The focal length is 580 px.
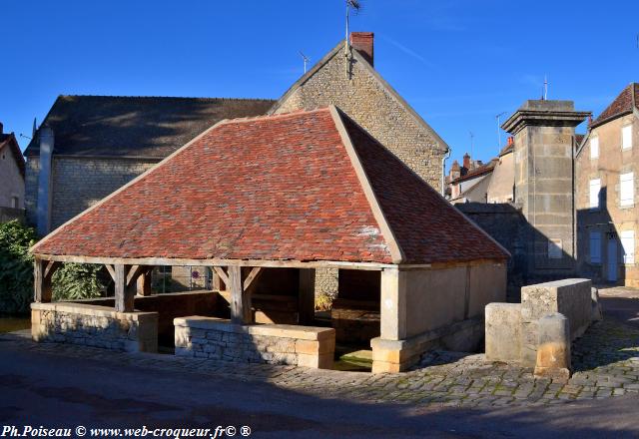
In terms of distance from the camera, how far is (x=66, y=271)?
1673cm

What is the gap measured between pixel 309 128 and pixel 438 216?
10.4 feet

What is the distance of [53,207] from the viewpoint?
20.2 m

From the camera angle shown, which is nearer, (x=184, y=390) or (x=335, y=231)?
(x=184, y=390)

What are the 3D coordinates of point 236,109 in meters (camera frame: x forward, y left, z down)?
(22.72, 3.26, -4.31)

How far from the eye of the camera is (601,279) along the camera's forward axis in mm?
24609

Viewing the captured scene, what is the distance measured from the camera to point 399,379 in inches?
298

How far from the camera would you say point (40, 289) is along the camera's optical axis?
1162 centimetres

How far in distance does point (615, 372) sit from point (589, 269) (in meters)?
19.5

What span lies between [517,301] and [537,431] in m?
8.35

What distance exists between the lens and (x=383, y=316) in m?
8.09

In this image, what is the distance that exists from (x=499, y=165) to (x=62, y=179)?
21.2 meters

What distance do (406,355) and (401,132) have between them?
39.5 ft

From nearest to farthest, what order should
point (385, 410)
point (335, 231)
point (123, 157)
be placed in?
point (385, 410) < point (335, 231) < point (123, 157)

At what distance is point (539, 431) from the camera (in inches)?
205

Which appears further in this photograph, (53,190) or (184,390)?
(53,190)

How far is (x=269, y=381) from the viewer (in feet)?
25.1

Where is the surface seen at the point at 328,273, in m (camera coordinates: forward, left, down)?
(18.47, -0.30, 1.73)

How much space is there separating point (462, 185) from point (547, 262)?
80.5ft

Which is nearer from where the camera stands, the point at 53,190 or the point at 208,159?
the point at 208,159

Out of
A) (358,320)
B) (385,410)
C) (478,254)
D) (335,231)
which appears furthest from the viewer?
(358,320)

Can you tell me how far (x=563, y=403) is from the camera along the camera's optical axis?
6121 mm

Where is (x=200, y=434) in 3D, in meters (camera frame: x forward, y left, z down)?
(5.26, 1.08, 1.95)
